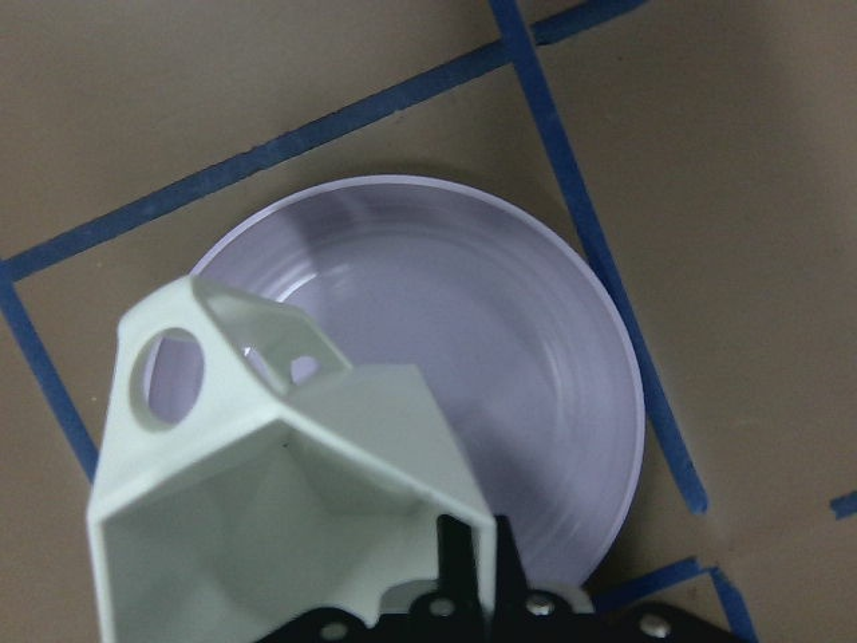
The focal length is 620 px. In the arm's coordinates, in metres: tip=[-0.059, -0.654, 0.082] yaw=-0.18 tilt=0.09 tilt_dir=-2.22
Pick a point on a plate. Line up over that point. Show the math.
Plate: pixel (426, 273)
Spot straight below the gripper: (471, 423)
Error right in the picture ≈ -0.017 m
Error up in the picture ≈ 0.062 m
Picture right, in the arm's axes = (cos(yaw), sin(yaw)) = (cos(-0.18), sin(-0.18)) = (0.984, -0.179)
Picture up, in the arm's axes = (-sin(yaw), cos(yaw)) = (0.179, 0.984)
Move = error right * picture right + error up * picture up = -0.017 * (0.984, -0.179) + 0.062 * (0.179, 0.984) = (-0.006, 0.064) m
New position = tip + move = (-0.059, -0.654) + (-0.006, 0.064) = (-0.065, -0.590) m
Distance to move = sqrt((-0.006)^2 + 0.064^2) = 0.064 m
Lined up before moving (within 0.02 m)? 0.064 >= 0.02, so no
